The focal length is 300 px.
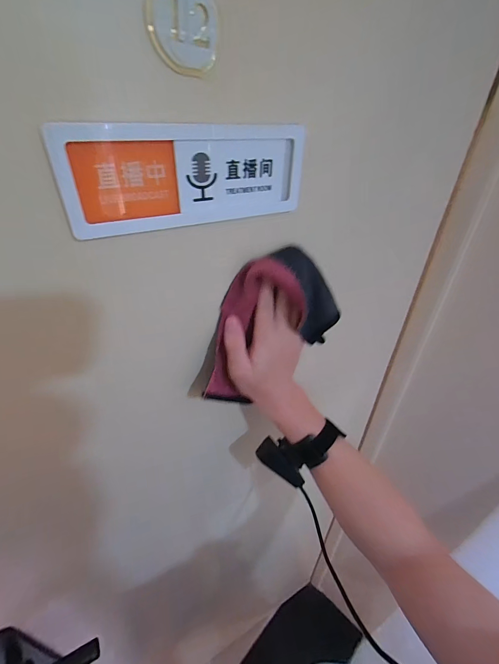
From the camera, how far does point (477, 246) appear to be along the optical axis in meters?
0.47

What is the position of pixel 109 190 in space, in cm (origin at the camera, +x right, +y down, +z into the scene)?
(-9.9, -10.0, 21.5)

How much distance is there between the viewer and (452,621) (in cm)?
29.3

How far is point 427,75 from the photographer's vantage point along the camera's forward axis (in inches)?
15.67

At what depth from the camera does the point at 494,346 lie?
517mm

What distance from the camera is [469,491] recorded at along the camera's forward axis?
0.63m

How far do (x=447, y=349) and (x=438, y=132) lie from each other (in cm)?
38.1

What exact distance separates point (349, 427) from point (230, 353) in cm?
51.0

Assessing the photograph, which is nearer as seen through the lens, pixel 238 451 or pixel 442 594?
pixel 442 594

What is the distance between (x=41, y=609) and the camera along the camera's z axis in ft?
1.62

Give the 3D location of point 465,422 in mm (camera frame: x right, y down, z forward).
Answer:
(429, 180, 606)

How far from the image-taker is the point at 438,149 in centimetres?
41.7

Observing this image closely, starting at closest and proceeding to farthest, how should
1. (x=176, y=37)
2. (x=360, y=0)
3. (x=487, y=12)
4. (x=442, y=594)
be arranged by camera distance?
(x=176, y=37), (x=442, y=594), (x=487, y=12), (x=360, y=0)

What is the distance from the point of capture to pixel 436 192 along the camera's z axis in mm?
437

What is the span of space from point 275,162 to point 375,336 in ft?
1.45

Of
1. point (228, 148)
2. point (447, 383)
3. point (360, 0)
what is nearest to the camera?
point (228, 148)

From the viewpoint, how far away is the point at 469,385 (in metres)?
0.58

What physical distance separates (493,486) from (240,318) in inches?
25.07

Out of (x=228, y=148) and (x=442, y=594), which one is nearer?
(x=228, y=148)

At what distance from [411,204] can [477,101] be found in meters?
0.13

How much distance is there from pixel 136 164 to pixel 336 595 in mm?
1710

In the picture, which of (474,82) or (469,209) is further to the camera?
(469,209)

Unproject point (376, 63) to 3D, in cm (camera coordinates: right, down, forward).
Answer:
(17.3, -36.8, 41.8)
